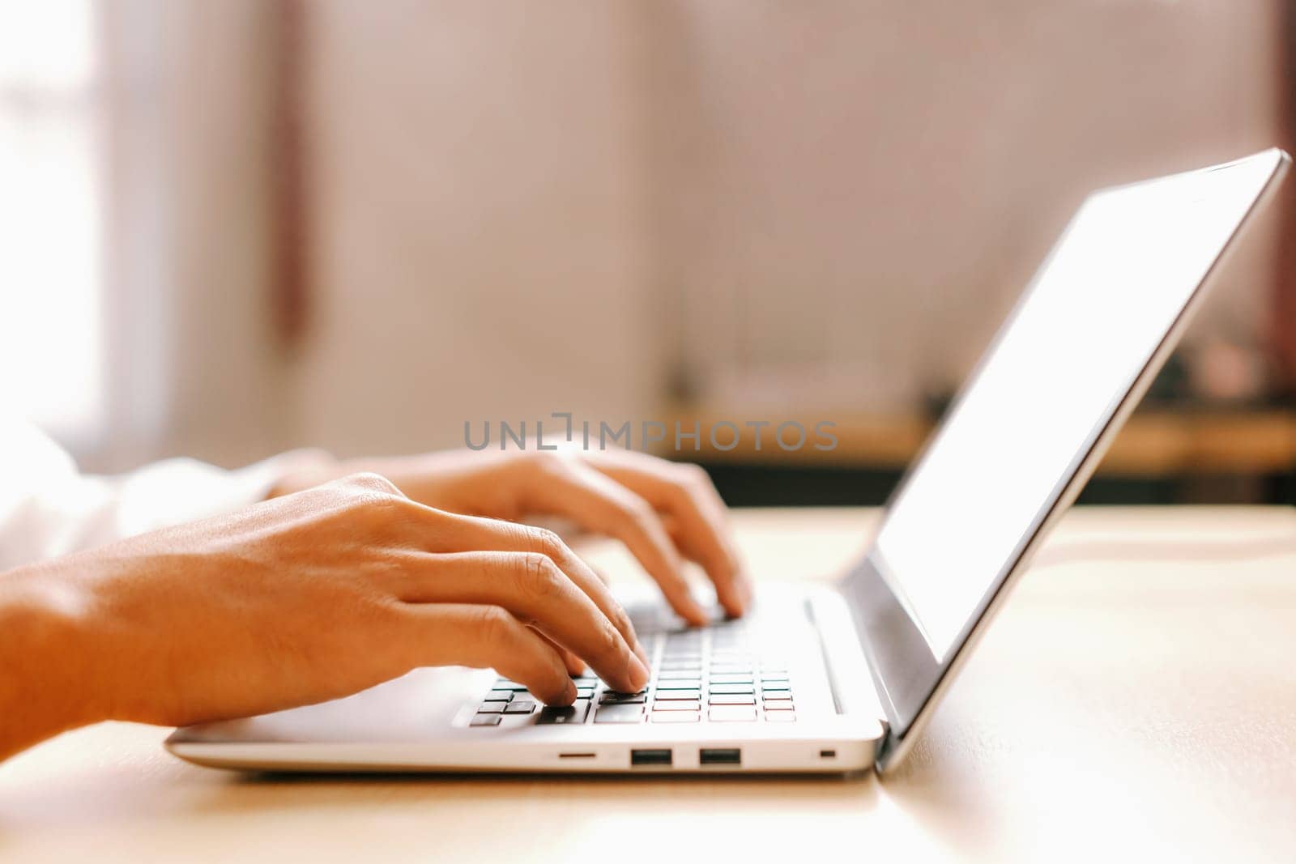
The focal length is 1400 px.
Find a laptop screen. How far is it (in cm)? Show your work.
Location: (1042, 410)
Edges: (876, 674), (1276, 151)
Size in pixels = √((1276 - 876)² + (674 - 151)²) = 658 px
Physical size ≈ 21.4 cm
Depth = focal length × physical size / size in pixels = 1400 × 21.4 / 658 = 45.5 cm
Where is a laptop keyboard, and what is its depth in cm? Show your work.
Location: (671, 687)
Edges: (475, 715), (786, 669)
Size in pixels = √((786 - 475)² + (715 - 669)²) = 314 px
Physical size ≈ 9.9 cm
Depth = focal length × physical size / size in pixels = 1400 × 9.9 / 314 = 44.1 cm
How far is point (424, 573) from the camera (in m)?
0.42
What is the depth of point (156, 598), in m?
0.40
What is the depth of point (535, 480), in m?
0.62
